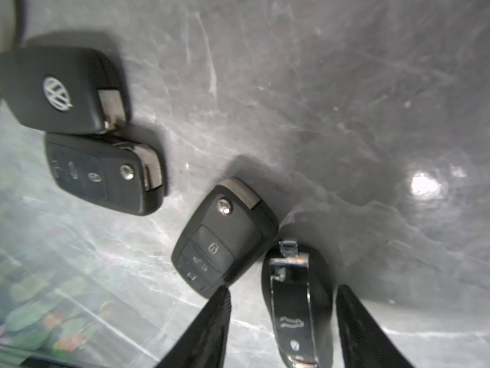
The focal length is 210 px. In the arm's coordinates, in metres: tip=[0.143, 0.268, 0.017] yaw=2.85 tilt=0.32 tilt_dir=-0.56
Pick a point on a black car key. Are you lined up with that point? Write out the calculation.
Black car key: pixel (230, 231)
Going straight down, the gripper lands at: (275, 297)
Offset right in the picture ≈ -0.018 m
Offset up in the picture ≈ 0.032 m
Picture right, in the arm's axes = (cos(yaw), sin(yaw)) = (cos(2.85), sin(2.85)) = (-0.958, 0.287)
Picture up, in the arm's axes = (-sin(yaw), cos(yaw)) = (-0.287, -0.958)
Move = offset right * picture right + offset up * picture up = -0.018 * (-0.958, 0.287) + 0.032 * (-0.287, -0.958) = (0.008, -0.036) m
Target = tip + move = (0.143, 0.268) + (0.008, -0.036) = (0.151, 0.232) m
Length of the move = sqrt(0.008^2 + (-0.036)^2) = 0.037 m
Lined up (within 0.02 m)? 0.037 >= 0.02, so no
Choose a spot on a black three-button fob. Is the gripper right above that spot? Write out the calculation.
Black three-button fob: pixel (58, 83)
Going straight down, the gripper lands at: (275, 297)
Offset right in the picture ≈ -0.091 m
Offset up in the picture ≈ 0.085 m
Picture right, in the arm's axes = (cos(yaw), sin(yaw)) = (cos(2.85), sin(2.85)) = (-0.958, 0.287)
Picture up, in the arm's axes = (-sin(yaw), cos(yaw)) = (-0.287, -0.958)
Move = offset right * picture right + offset up * picture up = -0.091 * (-0.958, 0.287) + 0.085 * (-0.287, -0.958) = (0.063, -0.108) m
Target = tip + move = (0.143, 0.268) + (0.063, -0.108) = (0.206, 0.160) m
Length of the move = sqrt(0.063^2 + (-0.108)^2) = 0.125 m
Lined up (within 0.02 m)? 0.125 >= 0.02, so no
